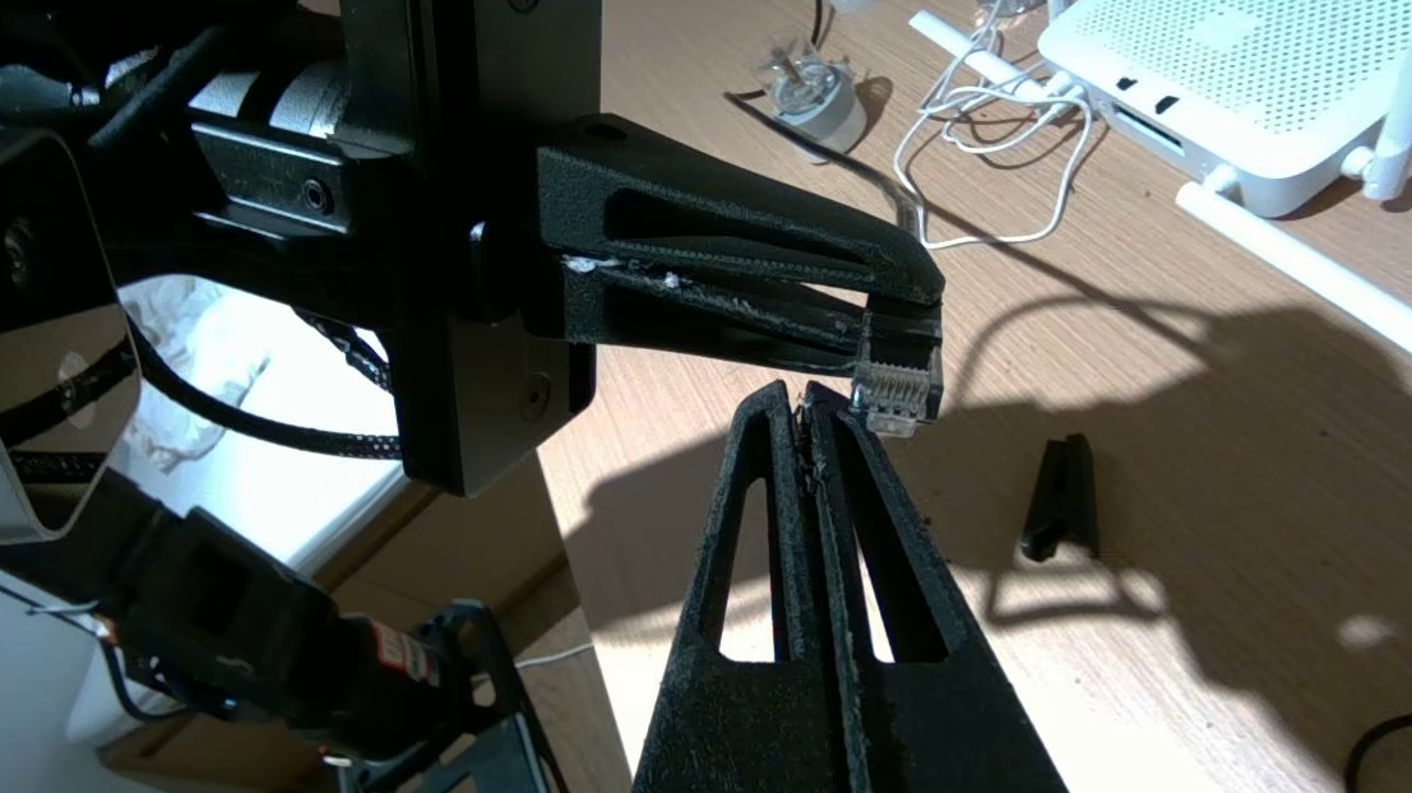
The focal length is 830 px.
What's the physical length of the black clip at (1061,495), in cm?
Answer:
4.9 cm.
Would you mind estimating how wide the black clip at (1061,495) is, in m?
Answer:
0.027 m.
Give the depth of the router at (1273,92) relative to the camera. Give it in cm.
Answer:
35.3 cm.
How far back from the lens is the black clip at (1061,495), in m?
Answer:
0.364 m.
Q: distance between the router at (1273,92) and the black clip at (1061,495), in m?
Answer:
0.197 m.
